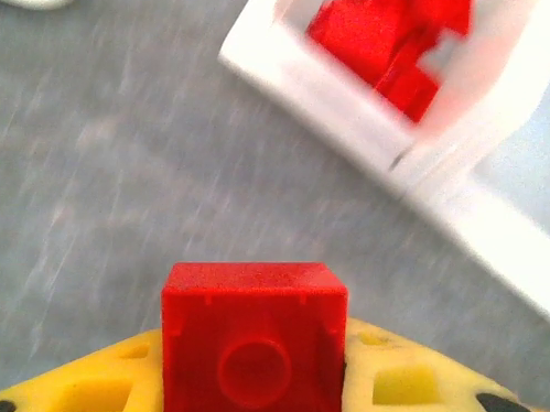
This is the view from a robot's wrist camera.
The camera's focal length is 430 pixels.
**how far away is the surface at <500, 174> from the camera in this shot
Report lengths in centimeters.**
28.2cm

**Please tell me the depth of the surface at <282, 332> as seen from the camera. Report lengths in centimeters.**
7.0cm

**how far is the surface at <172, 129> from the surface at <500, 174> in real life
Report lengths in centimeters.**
20.7cm

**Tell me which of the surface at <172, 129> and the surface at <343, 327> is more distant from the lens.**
The surface at <172, 129>

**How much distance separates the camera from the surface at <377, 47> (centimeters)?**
23.2cm

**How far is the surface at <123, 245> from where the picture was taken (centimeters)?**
20.8cm

